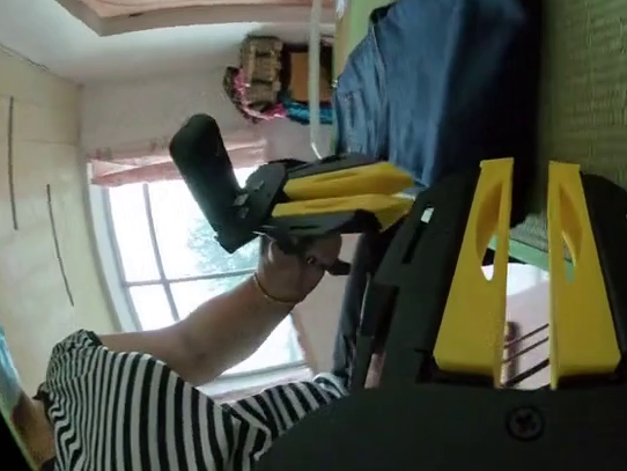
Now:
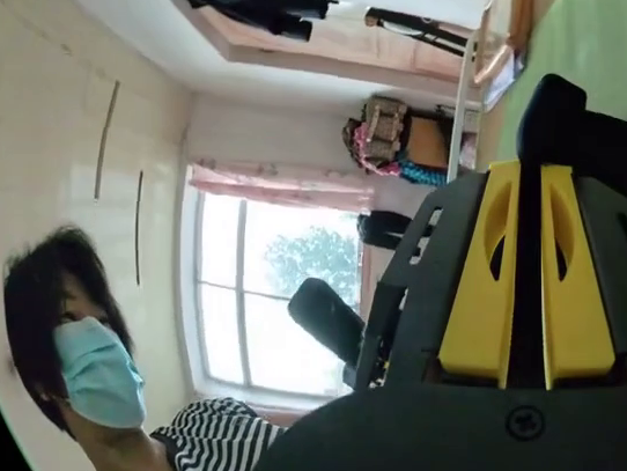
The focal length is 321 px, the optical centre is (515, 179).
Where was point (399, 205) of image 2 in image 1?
[294, 150]
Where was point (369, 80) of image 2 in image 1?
[238, 20]
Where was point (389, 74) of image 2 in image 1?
[257, 10]
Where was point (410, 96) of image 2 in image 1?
[283, 30]
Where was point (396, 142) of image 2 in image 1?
[276, 82]
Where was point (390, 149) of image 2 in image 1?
[271, 91]
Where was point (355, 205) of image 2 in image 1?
[251, 160]
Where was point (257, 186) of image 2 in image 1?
[152, 165]
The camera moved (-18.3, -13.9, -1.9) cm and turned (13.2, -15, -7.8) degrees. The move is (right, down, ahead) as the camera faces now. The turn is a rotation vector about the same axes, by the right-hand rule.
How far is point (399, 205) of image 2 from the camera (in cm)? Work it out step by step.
In image 1: (294, 150)
Lens distortion: too large to triangulate
Depth by eye ≈ 372.7 cm
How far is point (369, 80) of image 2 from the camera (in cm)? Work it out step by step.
In image 1: (238, 20)
Lens distortion: too large to triangulate
Depth by eye ≈ 254.3 cm
